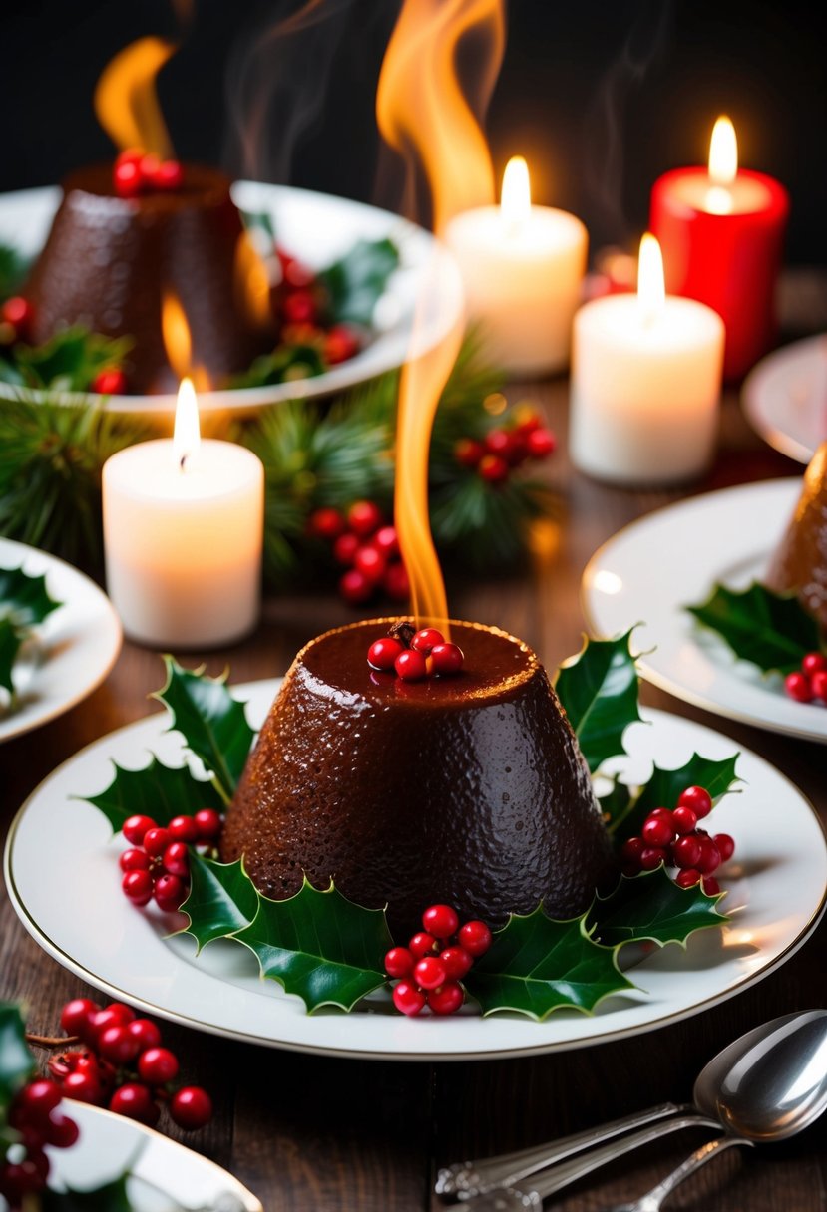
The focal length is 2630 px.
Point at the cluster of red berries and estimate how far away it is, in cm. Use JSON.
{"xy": [124, 1066], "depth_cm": 68.4}
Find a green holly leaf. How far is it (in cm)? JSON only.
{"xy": [544, 969], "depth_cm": 70.1}
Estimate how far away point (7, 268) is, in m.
1.177
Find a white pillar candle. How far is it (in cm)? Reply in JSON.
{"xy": [184, 537], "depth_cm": 93.5}
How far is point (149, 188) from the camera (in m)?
1.084
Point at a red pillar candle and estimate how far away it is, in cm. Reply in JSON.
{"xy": [725, 244], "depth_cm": 117.4}
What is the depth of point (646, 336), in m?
1.086
